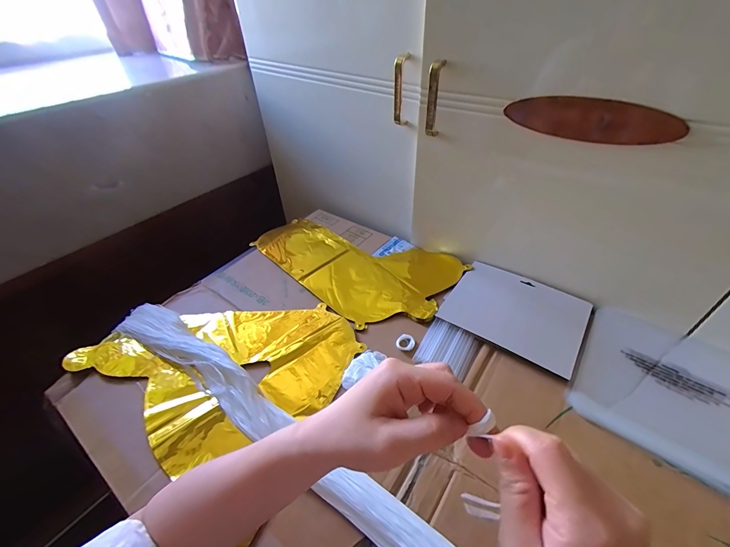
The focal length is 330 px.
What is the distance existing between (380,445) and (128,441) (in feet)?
1.265

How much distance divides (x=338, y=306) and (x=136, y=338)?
31.2 cm

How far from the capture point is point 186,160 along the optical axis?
101.6 centimetres

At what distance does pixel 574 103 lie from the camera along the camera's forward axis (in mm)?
410

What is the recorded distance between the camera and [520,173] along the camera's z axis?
642 millimetres

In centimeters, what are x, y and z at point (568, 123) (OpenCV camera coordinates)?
(25.8, -19.0, 42.3)

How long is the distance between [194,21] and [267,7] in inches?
9.87

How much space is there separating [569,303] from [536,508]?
454 mm

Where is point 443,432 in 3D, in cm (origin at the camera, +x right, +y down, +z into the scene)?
(4.6, 9.2, 19.3)

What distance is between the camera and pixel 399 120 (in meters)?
0.568

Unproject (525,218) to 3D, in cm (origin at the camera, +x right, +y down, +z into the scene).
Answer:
(32.6, -11.1, 67.5)

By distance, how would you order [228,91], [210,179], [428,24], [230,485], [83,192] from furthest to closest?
[210,179], [228,91], [83,192], [428,24], [230,485]

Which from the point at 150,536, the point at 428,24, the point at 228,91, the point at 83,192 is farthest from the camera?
the point at 228,91

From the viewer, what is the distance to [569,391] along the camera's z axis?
434 millimetres

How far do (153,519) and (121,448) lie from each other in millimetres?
170

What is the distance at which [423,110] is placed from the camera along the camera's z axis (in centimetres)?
52.0

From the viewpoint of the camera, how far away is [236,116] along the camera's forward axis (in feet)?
3.375

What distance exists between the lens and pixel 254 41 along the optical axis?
1.028 metres

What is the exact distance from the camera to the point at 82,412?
444 mm

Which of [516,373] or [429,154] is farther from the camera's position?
[429,154]

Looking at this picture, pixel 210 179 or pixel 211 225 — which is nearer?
pixel 211 225

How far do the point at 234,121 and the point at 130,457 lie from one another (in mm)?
952

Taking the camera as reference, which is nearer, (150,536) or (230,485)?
(230,485)
